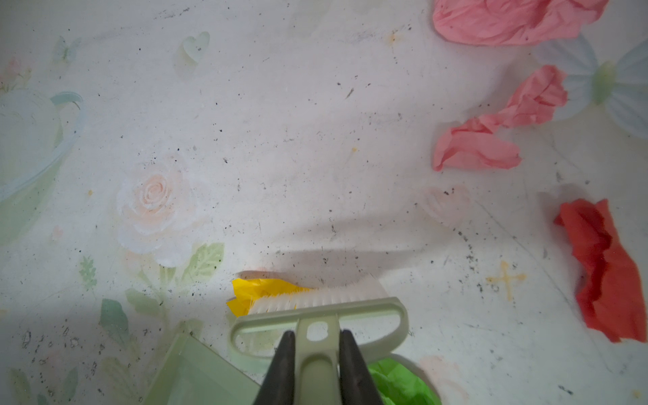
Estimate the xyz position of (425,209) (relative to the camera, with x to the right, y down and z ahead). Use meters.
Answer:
(0.088, -0.003, 0.185)

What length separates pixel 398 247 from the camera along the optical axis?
0.610 feet

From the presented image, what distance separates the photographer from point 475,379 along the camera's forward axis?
0.166 m

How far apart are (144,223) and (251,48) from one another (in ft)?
0.670

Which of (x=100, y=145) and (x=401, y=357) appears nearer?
(x=401, y=357)

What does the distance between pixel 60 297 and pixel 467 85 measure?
1.494 ft

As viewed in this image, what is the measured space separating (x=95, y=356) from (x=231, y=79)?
303 mm

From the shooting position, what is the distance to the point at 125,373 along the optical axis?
0.225m

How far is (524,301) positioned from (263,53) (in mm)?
303

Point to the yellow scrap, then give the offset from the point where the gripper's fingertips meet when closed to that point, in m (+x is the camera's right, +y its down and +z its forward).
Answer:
(255, 291), offset (-0.053, 0.013, 0.105)

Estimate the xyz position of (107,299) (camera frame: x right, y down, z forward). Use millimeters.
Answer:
(-222, 83, 238)

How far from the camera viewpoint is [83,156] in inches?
10.47

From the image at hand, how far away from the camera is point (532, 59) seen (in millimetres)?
181

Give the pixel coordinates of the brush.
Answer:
(316, 313)

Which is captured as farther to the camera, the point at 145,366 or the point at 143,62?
the point at 143,62

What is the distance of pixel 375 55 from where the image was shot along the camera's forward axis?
8.14 inches

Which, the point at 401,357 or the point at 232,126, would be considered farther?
the point at 232,126

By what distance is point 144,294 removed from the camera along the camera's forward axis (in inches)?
9.04

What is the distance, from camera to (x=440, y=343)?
0.566ft
